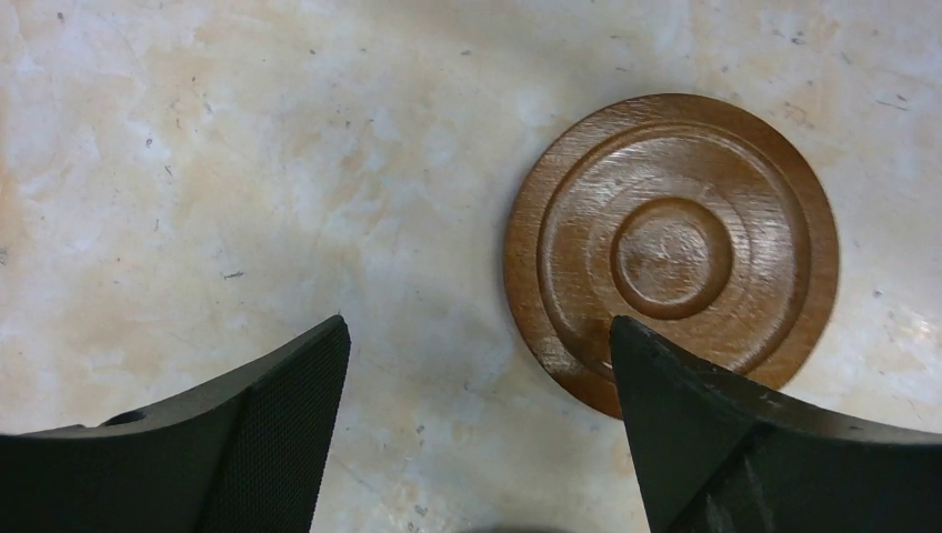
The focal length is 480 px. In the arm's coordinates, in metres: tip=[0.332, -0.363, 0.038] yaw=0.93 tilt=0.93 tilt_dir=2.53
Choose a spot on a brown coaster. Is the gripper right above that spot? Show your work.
Brown coaster: at (672, 232)
Spot straight below the gripper: (481, 325)
Error right in the picture ~ 0.065 m
Error up in the picture ~ 0.032 m
Picture right, in the arm's axes = (cos(yaw), sin(yaw)) = (cos(0.93), sin(0.93)) = (0.598, 0.802)
Picture up, in the arm's axes = (-sin(yaw), cos(yaw)) = (-0.802, 0.598)
Move = error right * picture right + error up * picture up = 0.065 * (0.598, 0.802) + 0.032 * (-0.802, 0.598) = (0.013, 0.071) m
Target = tip + move = (0.332, -0.363) + (0.013, 0.071) = (0.345, -0.292) m
Length of the move = sqrt(0.013**2 + 0.071**2) = 0.072 m
Lined up (within 0.02 m)? 0.072 >= 0.02, so no
